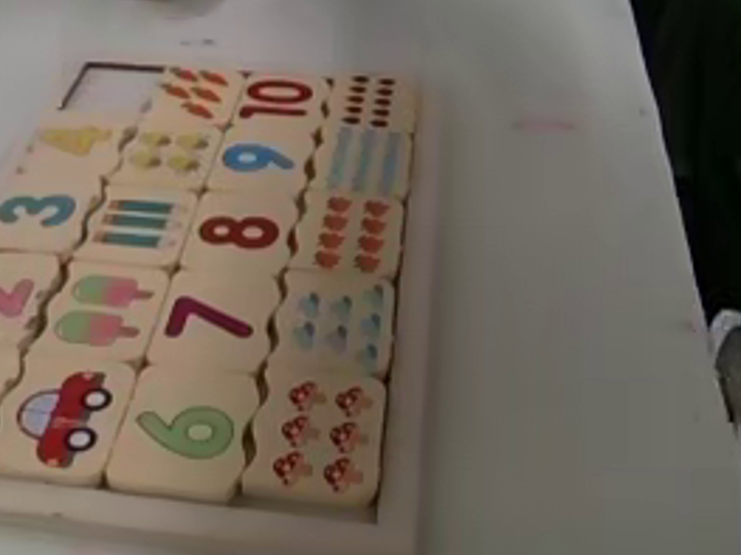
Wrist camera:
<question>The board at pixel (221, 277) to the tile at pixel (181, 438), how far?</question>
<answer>0.055 m</answer>
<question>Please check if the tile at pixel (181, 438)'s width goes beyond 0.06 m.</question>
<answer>No</answer>
